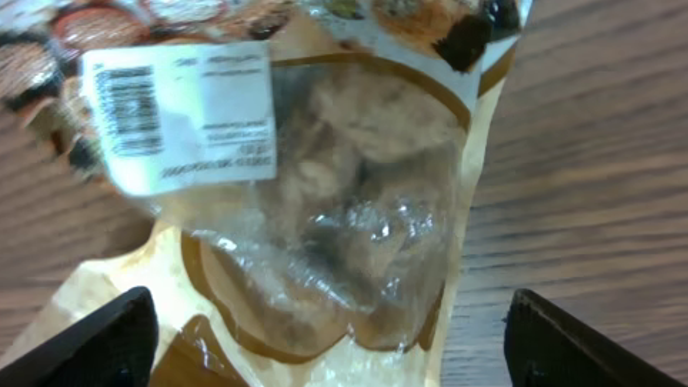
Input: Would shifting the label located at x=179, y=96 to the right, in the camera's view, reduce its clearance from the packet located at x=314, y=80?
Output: yes
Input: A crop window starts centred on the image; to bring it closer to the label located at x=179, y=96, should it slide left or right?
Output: left
